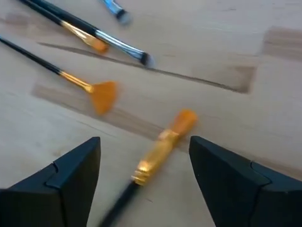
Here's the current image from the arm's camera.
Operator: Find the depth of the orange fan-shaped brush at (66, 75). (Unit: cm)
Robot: 15
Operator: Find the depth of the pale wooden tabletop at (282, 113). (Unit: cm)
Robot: 12
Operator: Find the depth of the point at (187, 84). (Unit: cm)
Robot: 14
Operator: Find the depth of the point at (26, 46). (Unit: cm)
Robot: 17
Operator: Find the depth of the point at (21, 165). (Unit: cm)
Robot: 15
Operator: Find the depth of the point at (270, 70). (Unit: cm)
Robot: 13
